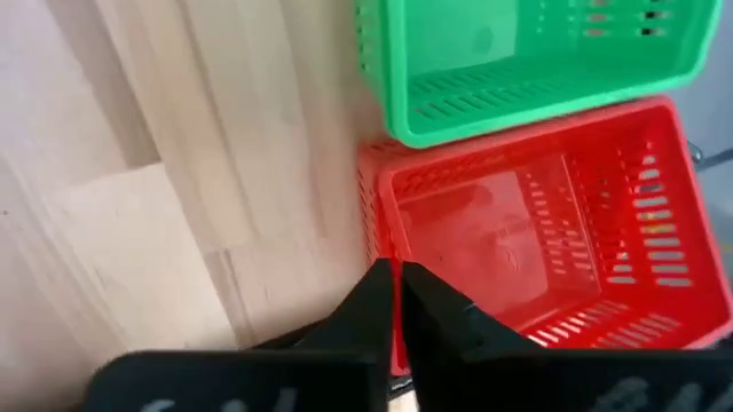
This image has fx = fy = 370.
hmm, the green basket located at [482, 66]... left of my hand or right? Easy: right.
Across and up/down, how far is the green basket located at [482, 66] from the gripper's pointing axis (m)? It's 0.050 meters to the right and 0.057 meters up.
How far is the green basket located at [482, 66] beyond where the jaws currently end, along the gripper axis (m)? Close to 0.106 meters.
